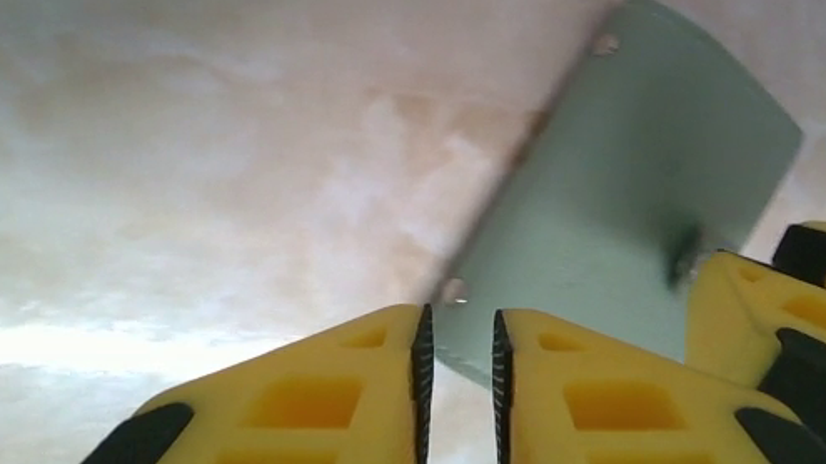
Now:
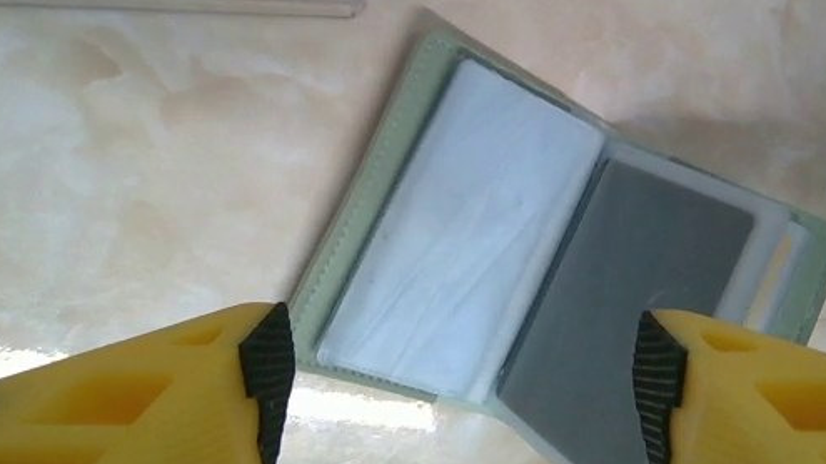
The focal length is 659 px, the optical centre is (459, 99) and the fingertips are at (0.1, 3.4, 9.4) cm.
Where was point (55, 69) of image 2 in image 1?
out of view
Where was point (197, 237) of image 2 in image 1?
[88, 278]
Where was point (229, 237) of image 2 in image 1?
[133, 275]
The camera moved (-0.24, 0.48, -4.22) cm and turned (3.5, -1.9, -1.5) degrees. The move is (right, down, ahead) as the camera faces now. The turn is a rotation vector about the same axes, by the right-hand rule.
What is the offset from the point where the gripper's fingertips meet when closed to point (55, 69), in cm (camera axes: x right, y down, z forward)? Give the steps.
In image 1: out of view, so can't triangulate
Depth ≈ 15.6 cm
Right of the camera = (x - centre x) · depth / focal length = (55 - 459) · 15.6 / 659 = -9.6 cm
Down from the camera = (y - centre y) · depth / focal length = (69 - 99) · 15.6 / 659 = -0.7 cm
From the fingertips = (right, down, depth) - fingertips = (-9.6, -0.7, 15.6) - (0.1, 3.4, 9.4) = (-9.7, -4.1, 6.2) cm
Between the fingers? no
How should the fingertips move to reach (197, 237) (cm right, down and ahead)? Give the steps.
In image 1: (88, 278)
Lens distortion: small
With the camera's turn undone = (88, 278) rotated by (-3.5, 1.9, 1.5) degrees = (105, 309)
Parallax in x = 105 - 197 = -92 px
Pixels from centre = 105 - 459 = -354 px
Depth = (focal length · move right - pixels from centre · move ahead) / parallax = (659 · (-0.24) - (-354) · (-4.22)) / (-92) = (-158.16 - 1493.88) / (-92) = -1652.04 / (-92) = 18.0 cm
Right of the camera = (x - centre x) · depth / focal length = (197 - 459) · 18.0 / 659 = -7.2 cm
Down from the camera = (y - centre y) · depth / focal length = (237 - 99) · 18.0 / 659 = 3.8 cm
From the fingertips = (right, down, depth) - fingertips = (-7.2, 3.8, 18.0) - (0.1, 3.4, 9.4) = (-7.3, 0.4, 8.6) cm
Between the fingers? no
